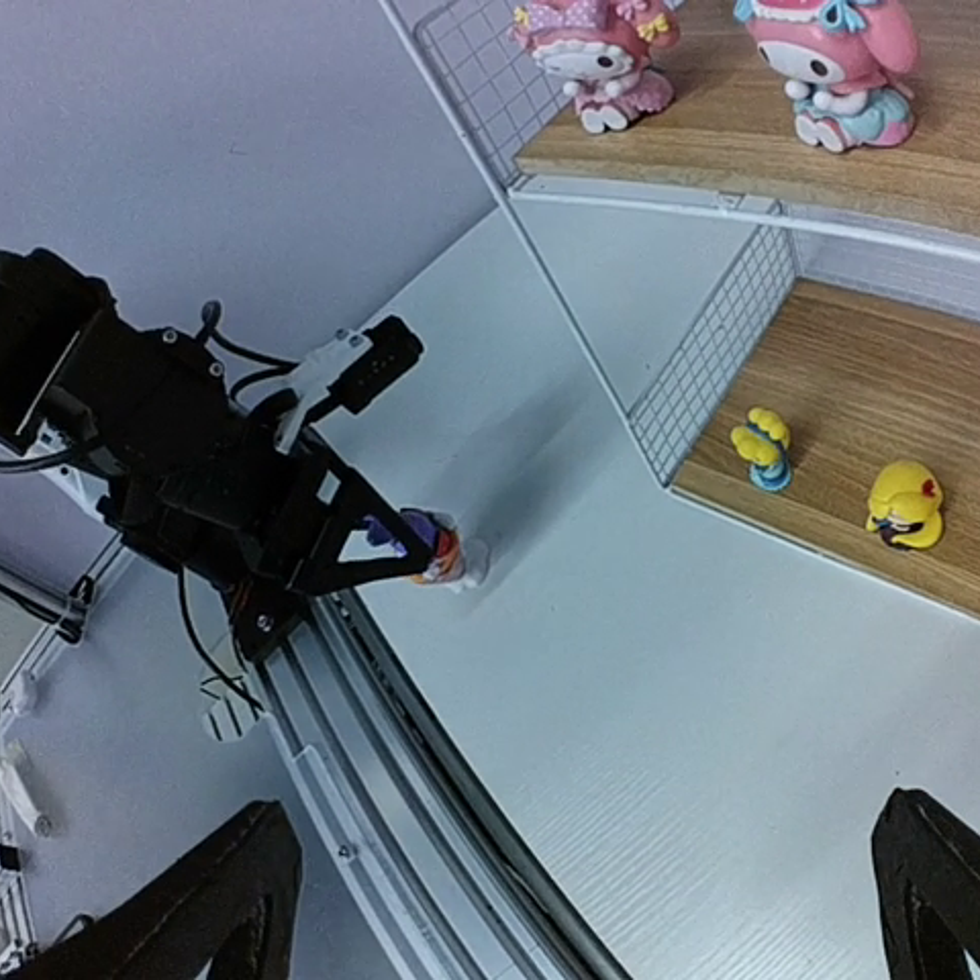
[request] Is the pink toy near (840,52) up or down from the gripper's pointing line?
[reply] Up.
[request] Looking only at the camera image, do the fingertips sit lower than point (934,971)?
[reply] No.
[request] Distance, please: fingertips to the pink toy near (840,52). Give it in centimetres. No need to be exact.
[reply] About 18 cm.
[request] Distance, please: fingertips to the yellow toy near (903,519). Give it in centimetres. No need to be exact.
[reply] About 28 cm.
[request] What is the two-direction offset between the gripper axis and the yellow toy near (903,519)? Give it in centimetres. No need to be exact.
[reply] Right: 16 cm, down: 7 cm.
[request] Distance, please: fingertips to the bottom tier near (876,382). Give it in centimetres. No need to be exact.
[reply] About 39 cm.
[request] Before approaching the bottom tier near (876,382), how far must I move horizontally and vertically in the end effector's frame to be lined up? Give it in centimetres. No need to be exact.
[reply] Right: 19 cm, down: 3 cm.
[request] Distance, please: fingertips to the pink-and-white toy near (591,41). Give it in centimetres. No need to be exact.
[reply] About 22 cm.
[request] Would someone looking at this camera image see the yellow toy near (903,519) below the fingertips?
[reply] No.
